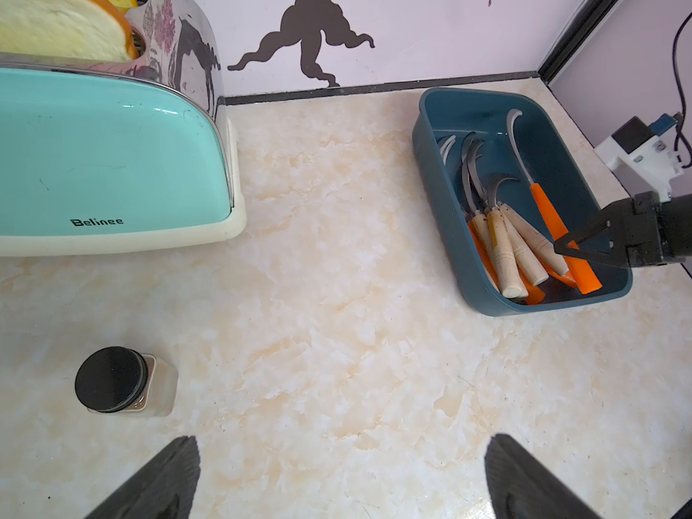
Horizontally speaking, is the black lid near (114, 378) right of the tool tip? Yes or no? no
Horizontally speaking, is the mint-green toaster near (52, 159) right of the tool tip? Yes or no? no
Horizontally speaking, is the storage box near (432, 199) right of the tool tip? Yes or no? yes
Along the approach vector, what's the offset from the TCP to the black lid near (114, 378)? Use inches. Something like 4.3 inches.
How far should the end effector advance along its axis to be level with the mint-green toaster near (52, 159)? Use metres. About 0.192 metres.
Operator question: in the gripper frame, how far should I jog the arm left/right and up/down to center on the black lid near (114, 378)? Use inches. Move 6.3 inches to the left and 3.0 inches down.
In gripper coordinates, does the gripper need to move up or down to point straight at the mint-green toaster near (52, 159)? Move up.
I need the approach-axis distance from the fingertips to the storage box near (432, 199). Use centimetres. About 41.8 centimetres along the axis.
